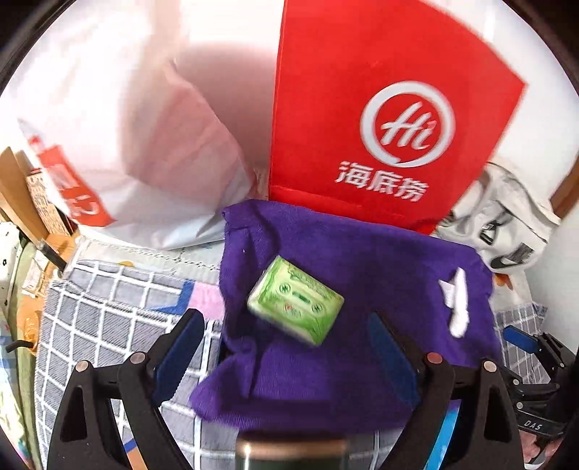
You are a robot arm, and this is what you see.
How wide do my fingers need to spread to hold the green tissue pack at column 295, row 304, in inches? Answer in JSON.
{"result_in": 2.1}
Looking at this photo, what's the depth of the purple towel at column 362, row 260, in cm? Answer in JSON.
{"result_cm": 24.7}
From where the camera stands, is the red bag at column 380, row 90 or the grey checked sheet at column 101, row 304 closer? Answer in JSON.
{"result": "red bag"}
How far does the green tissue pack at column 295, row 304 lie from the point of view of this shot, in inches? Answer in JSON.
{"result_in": 7.2}
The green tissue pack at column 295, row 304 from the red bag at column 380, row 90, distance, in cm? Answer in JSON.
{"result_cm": 18.5}
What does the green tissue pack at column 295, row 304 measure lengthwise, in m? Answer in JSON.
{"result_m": 0.076}
